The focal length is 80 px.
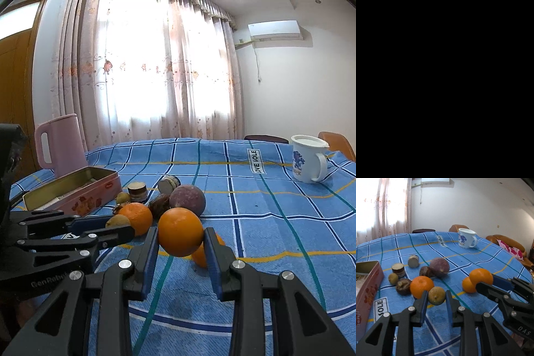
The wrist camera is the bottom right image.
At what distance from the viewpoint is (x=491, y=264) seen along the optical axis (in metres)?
0.314

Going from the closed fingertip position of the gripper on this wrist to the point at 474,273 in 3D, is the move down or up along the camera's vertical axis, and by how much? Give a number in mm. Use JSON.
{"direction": "up", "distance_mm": 33}

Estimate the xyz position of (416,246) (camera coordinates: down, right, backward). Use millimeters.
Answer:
(-103, -137, -385)

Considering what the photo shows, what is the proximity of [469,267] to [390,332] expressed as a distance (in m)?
0.265

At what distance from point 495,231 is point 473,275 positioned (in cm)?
306.9

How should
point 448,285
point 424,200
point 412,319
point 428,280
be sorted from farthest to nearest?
point 424,200, point 448,285, point 428,280, point 412,319

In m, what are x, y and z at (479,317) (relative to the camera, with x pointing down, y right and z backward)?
(0.048, 0.034, -0.065)

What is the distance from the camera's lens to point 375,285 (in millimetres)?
139

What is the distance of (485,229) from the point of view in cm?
230.9

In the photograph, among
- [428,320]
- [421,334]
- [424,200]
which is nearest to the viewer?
[421,334]

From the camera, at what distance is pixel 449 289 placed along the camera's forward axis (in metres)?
0.182

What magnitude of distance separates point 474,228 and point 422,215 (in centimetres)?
163.1

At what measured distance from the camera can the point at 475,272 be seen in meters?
0.123

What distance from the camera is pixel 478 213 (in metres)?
2.061

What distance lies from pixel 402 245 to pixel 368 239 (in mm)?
1039

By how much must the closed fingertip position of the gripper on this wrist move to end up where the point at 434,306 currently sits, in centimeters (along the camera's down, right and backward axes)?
(3.0, -0.5, -1.2)

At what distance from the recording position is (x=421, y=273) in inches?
7.30

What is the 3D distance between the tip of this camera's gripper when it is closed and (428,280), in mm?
35

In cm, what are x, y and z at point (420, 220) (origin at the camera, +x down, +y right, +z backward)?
(-143.9, -70.0, -217.1)

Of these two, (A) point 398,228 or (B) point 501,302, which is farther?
(A) point 398,228

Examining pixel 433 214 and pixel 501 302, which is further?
pixel 433 214

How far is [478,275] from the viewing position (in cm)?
11.9

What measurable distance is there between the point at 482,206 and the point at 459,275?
2809mm

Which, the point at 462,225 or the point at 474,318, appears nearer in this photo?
the point at 474,318

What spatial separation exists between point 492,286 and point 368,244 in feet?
1.657

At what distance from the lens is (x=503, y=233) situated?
2326 millimetres

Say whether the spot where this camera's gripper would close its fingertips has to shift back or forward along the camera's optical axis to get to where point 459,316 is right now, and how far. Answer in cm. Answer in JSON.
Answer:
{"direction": "back", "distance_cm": 5.8}
